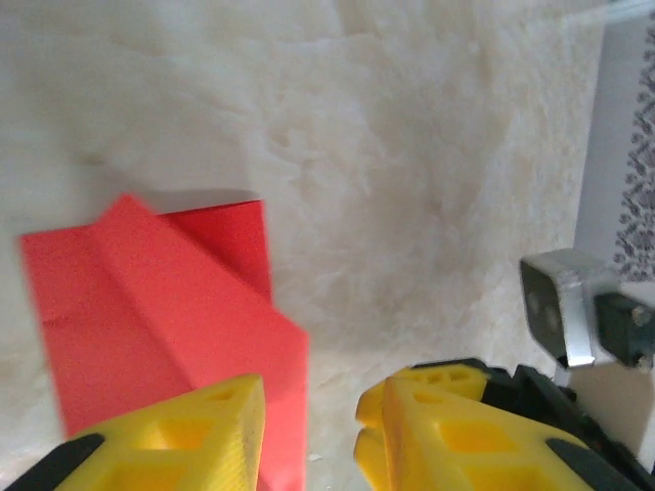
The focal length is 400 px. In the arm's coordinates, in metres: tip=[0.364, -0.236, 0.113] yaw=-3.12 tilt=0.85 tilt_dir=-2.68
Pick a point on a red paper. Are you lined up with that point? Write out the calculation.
Red paper: at (148, 321)
Where the gripper would land if lowered straight down: (154, 314)
Offset right in the image ≈ -0.001 m
Offset up in the image ≈ -0.004 m
Image right, in the arm's axes = (cos(yaw), sin(yaw)) = (cos(-3.12), sin(-3.12)) = (-1.000, -0.022)
Image up, in the arm's axes = (-sin(yaw), cos(yaw)) = (0.022, -1.000)
Move = offset right × image right + offset up × image up = -0.001 × (-1.000, -0.022) + (-0.004) × (0.022, -1.000) = (0.001, 0.004) m
Goal = tip + move = (0.364, -0.236) + (0.001, 0.004) = (0.365, -0.232) m
Distance to move = √(0.001² + 0.004²) = 0.004 m
Lined up (within 0.02 m)? 0.004 < 0.02, so yes
